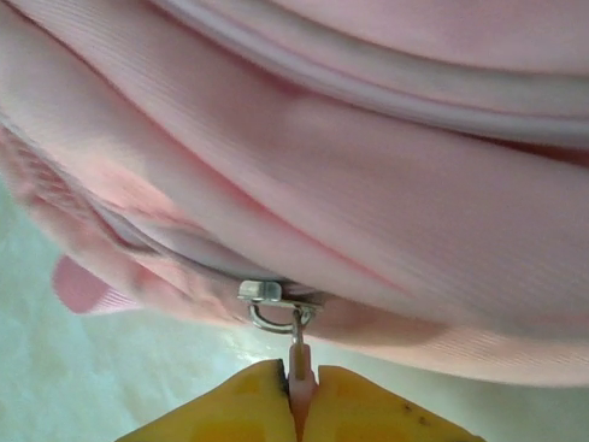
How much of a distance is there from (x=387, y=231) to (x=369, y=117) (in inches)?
1.00

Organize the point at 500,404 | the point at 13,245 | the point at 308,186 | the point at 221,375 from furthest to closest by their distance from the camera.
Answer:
1. the point at 13,245
2. the point at 221,375
3. the point at 500,404
4. the point at 308,186

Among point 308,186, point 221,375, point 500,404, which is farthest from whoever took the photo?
point 221,375

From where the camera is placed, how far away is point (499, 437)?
0.124 metres

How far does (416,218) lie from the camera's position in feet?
0.267

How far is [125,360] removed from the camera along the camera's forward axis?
6.89 inches

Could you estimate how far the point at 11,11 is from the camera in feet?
0.325

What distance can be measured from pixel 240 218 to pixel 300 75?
0.032 meters

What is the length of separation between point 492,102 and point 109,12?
77 mm

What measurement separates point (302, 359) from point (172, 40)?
67 mm

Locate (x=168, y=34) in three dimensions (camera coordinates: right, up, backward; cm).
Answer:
(-2.5, 3.7, -9.4)

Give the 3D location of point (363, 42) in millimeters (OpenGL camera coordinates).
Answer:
(13, 35, -92)

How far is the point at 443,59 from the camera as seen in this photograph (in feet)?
0.294

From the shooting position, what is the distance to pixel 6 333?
202 mm

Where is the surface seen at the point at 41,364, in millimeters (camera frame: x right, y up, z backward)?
(-103, -58, -192)

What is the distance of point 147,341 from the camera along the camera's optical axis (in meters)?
0.172

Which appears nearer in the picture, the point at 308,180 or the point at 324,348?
the point at 308,180

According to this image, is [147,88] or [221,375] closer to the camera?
[147,88]

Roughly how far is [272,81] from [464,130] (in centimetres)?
3.9

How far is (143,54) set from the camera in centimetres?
9.0

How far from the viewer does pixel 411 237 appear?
0.262ft

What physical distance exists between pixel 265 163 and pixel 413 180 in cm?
2.7

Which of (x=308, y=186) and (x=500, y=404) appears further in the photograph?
(x=500, y=404)
